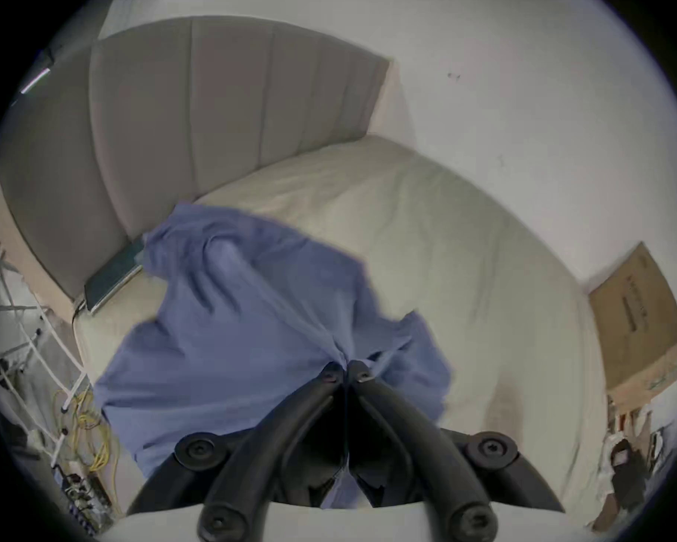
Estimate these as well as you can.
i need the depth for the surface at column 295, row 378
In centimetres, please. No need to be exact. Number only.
22

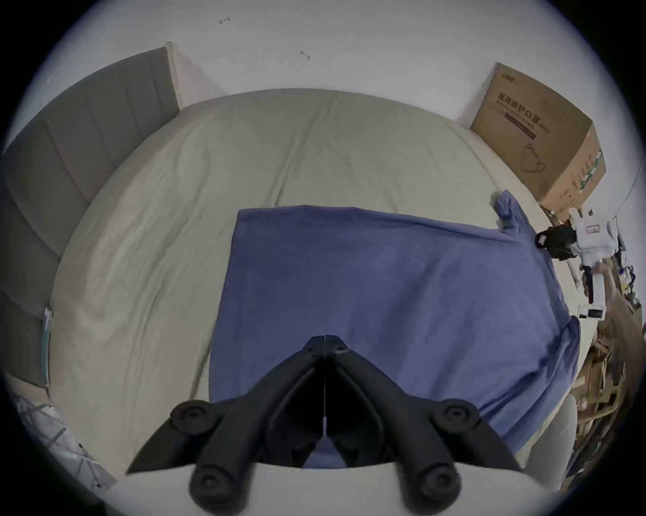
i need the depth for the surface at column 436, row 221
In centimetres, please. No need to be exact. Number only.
23

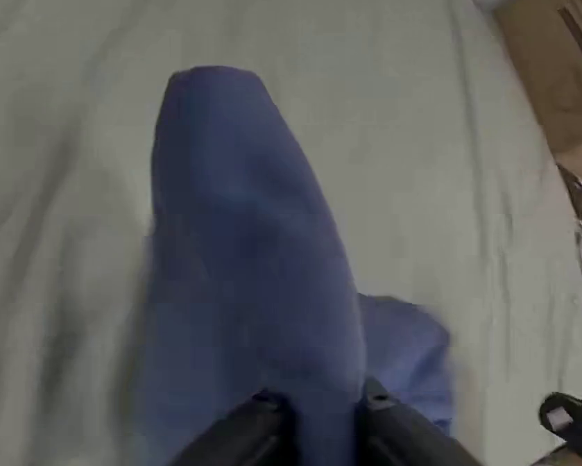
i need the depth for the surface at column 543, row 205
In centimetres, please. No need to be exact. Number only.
65

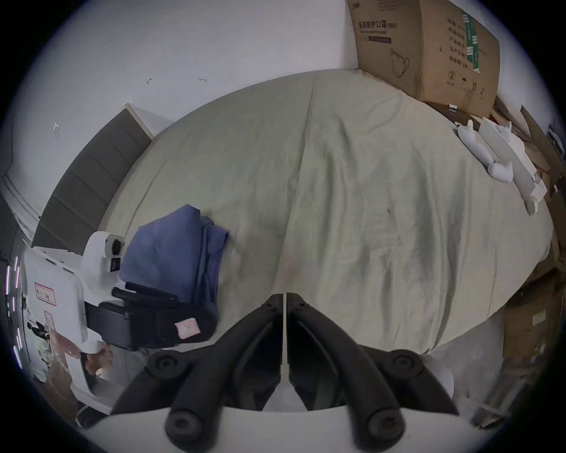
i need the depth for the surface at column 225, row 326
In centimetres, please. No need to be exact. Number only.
17

